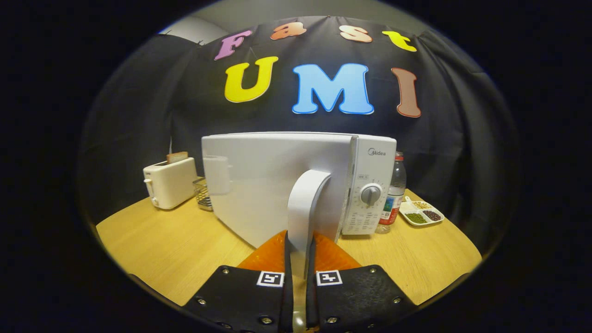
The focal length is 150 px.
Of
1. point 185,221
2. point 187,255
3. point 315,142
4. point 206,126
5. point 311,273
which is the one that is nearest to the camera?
point 311,273

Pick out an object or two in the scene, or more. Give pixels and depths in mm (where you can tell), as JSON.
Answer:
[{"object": "divided white dish", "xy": [422, 212], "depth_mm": 344}, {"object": "microwave", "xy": [296, 185]}, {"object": "bottle", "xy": [394, 192], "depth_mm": 272}]

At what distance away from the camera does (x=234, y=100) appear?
24.12 inches

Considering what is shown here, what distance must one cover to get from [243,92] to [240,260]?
75.0 centimetres

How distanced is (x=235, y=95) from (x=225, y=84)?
122 mm

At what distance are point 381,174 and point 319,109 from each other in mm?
438

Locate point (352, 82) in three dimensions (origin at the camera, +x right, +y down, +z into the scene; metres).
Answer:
(0.216, -0.429, 0.497)

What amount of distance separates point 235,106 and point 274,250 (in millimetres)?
744

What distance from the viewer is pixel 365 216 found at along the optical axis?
0.275 meters

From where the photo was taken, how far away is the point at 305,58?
50.8 cm

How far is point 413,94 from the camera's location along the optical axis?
1.499 feet

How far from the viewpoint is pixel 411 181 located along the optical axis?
1.924 feet

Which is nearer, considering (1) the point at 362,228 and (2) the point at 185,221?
(1) the point at 362,228

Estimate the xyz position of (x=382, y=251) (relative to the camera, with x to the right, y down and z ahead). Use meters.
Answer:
(0.173, 0.191, 0.242)

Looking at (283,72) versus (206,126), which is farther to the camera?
(206,126)

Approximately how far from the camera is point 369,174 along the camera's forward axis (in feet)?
0.812

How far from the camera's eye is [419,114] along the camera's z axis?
1.590ft

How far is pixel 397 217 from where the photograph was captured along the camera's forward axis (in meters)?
0.360
